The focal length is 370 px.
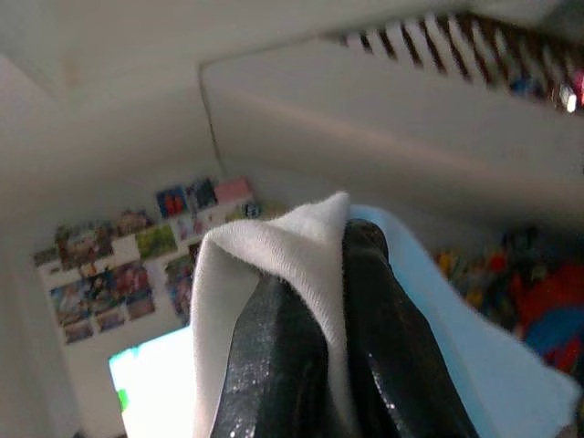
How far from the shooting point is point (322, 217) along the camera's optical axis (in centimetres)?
7.8

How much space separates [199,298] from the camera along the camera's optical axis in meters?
0.086

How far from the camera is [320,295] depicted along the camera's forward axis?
0.063 meters

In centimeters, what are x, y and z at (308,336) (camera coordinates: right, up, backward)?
(0.3, -1.9, -6.1)

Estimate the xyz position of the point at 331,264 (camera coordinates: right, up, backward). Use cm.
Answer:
(0.7, -0.8, -6.8)

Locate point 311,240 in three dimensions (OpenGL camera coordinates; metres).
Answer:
(0.003, -0.004, -0.070)

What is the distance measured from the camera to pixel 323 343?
2.40 inches

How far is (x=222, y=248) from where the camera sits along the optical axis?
8.4 centimetres

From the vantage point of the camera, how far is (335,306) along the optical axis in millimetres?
63

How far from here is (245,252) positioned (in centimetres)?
7.5

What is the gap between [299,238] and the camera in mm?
68

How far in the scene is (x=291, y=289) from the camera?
6.8 cm
